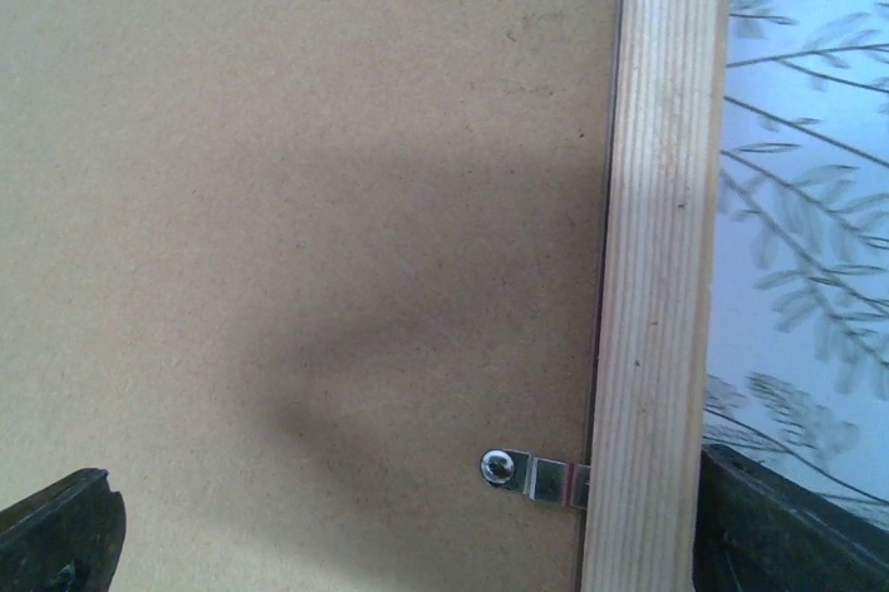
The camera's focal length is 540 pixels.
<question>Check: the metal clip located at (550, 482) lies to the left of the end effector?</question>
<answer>nope</answer>
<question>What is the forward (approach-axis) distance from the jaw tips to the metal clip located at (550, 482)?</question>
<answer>13 millimetres</answer>
